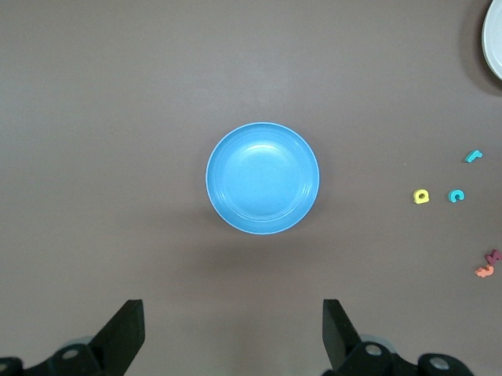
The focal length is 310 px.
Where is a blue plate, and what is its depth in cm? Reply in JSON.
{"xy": [263, 178], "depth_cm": 54.7}
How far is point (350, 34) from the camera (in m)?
0.511
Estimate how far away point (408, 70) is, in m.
0.521
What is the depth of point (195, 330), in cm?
60.2
